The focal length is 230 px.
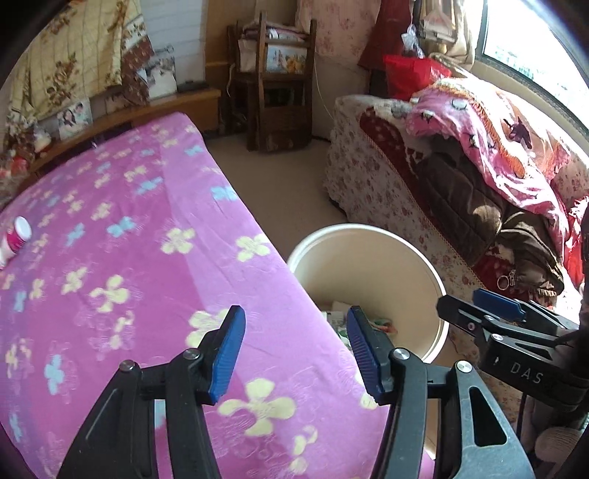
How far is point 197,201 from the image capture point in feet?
0.862

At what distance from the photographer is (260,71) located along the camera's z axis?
92.6 centimetres

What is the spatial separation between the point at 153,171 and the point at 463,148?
0.644 meters

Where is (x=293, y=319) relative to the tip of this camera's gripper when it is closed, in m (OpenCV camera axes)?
(0.000, 0.019, 0.048)

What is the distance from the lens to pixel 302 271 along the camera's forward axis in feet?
1.189

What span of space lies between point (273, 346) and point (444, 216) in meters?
0.503

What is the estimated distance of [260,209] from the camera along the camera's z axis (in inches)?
37.13

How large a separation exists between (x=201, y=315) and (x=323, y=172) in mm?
1168

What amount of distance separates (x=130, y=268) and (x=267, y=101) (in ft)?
4.456

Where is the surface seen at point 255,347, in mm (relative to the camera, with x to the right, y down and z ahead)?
(-29, 71, 159)

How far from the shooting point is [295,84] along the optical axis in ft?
3.666

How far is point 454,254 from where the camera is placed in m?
0.479

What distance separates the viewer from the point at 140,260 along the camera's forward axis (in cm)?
19.6

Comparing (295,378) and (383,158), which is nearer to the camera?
(295,378)

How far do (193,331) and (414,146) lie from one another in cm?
63.7

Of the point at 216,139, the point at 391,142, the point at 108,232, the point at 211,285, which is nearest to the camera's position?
the point at 211,285

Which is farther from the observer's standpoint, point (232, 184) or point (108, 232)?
point (232, 184)

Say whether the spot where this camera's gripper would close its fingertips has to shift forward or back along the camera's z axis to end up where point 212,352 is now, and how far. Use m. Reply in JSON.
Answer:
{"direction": "back", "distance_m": 0.054}

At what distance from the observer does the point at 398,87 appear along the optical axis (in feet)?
2.125

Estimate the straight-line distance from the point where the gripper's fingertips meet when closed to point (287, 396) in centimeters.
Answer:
6.7

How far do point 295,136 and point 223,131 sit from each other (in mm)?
578

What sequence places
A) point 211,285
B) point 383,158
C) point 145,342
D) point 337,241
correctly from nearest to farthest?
point 145,342
point 211,285
point 337,241
point 383,158

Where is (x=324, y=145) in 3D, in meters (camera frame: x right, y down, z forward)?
(0.213, -0.755, 1.455)

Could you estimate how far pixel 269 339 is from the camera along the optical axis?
0.540ft

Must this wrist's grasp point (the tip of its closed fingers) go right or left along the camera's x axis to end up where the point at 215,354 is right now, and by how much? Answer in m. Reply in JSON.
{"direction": "left", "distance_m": 0.029}

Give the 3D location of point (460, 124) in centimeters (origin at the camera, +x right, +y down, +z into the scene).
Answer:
(38.4, -29.7, 35.0)

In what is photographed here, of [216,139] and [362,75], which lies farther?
[216,139]
